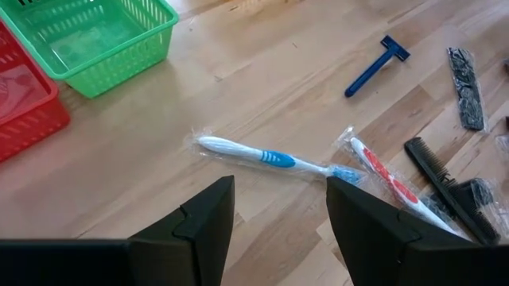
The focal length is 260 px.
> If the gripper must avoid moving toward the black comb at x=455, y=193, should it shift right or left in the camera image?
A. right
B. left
B
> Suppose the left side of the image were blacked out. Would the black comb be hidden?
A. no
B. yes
A
